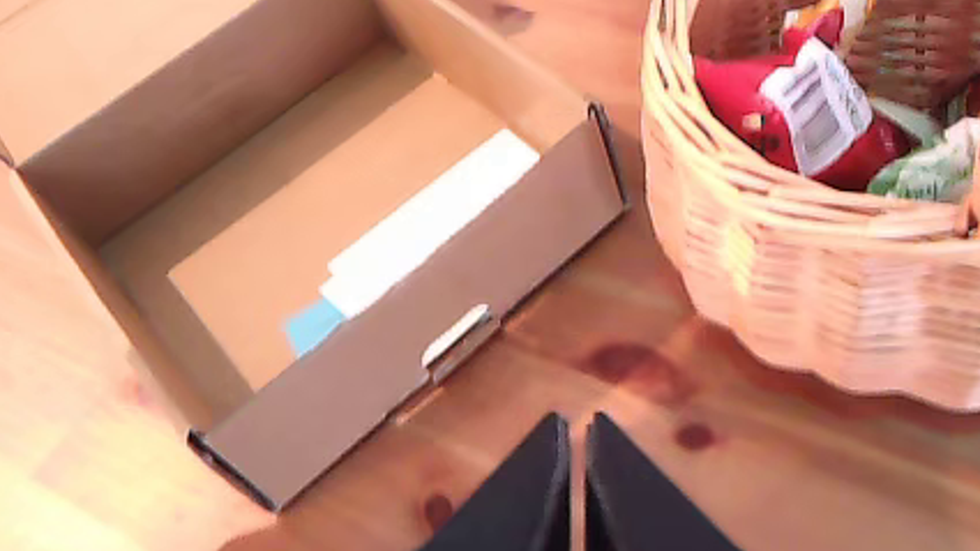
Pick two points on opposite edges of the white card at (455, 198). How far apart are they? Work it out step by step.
Real size ≈ 11.6 cm
Edges: (329, 299), (526, 143)
Size in the image = √((526 − 329)² + (299 − 143)²) = 251 px
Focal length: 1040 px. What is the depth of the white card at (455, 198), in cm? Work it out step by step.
Depth = focal length × real size ÷ size in the image = 1040 × 11.6 ÷ 251 = 48.1 cm
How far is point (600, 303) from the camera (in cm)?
43.9
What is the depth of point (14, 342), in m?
0.501
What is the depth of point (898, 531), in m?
0.355
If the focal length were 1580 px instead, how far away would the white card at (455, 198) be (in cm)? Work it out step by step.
Depth = focal length × real size ÷ size in the image = 1580 × 11.6 ÷ 251 = 73.0 cm
